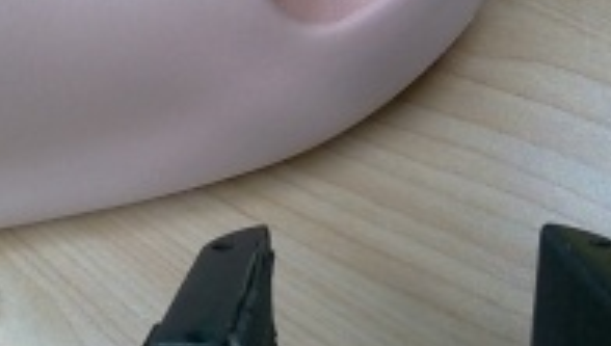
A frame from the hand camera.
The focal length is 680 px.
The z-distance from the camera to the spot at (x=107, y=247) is 7.1 in.
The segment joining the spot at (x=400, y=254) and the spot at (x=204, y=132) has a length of 2.1 in.
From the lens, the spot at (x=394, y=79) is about 6.3 in away.
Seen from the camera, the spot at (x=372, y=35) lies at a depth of 6.0 in.
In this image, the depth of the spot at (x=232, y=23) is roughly 5.7 in.
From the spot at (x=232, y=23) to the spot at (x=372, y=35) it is 1.2 in.
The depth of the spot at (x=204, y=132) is 6.2 in.
